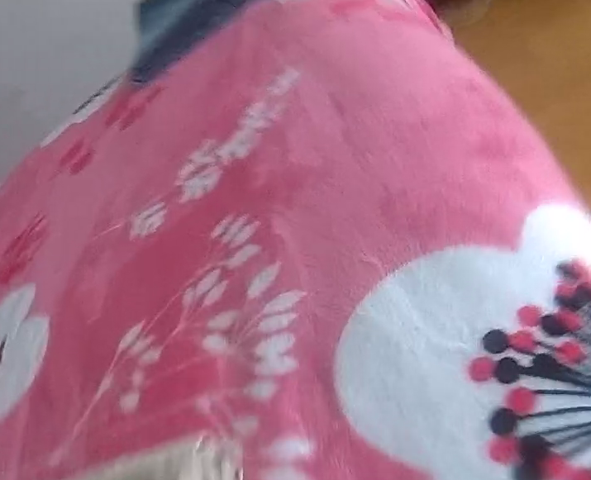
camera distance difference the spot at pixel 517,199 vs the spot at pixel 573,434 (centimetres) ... 8.9
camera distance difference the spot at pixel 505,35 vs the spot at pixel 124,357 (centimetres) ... 100.1
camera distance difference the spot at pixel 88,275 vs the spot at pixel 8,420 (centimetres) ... 6.6
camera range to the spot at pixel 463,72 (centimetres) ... 37.9
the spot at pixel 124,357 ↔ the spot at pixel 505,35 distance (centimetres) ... 130.0
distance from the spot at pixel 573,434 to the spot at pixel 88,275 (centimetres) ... 39.0
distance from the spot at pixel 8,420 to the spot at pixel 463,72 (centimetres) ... 40.0
